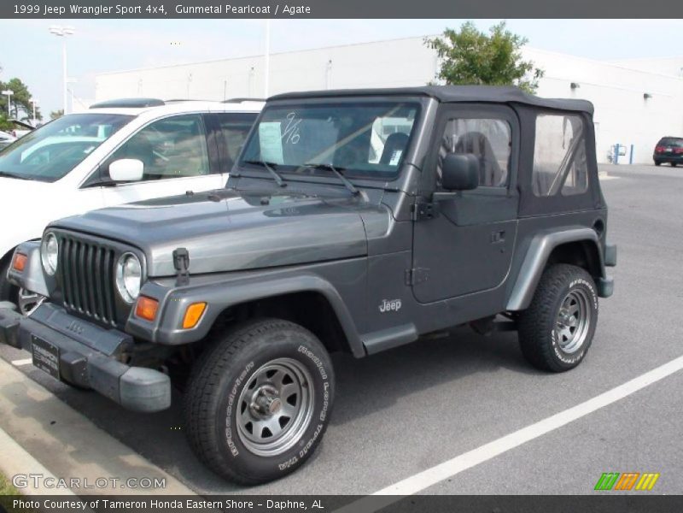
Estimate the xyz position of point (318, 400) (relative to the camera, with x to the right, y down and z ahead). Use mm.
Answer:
(-120, 766, 3895)

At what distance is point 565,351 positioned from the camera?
5535 mm

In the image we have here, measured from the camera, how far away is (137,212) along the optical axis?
4.07m

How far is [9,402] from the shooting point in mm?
4812

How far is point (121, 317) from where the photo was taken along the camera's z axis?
3611mm

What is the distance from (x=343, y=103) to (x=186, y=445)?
7.76 ft

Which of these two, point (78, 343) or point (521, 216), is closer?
point (78, 343)

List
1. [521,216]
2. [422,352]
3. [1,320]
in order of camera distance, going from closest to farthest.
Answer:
1. [1,320]
2. [521,216]
3. [422,352]

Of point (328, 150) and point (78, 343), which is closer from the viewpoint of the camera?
point (78, 343)

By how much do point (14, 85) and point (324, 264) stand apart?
75.1 meters

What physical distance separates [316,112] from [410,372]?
6.77 feet

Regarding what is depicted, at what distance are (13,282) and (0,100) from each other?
67.9m

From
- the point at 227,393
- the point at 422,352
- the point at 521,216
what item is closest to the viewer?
the point at 227,393

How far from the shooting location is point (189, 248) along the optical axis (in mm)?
3504

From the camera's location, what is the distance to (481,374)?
5.57 m

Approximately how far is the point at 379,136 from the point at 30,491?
9.09 feet

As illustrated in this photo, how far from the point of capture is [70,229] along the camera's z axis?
4.00m

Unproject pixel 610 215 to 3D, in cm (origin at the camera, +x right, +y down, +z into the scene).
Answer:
(578, -89, 1573)

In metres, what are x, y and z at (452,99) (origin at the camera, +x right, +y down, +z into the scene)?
(0.69, -0.97, 4.54)

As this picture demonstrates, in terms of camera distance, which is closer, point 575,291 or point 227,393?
point 227,393

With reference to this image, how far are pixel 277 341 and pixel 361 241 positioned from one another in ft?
2.57

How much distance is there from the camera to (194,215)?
3916mm

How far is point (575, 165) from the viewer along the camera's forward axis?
5.63 m
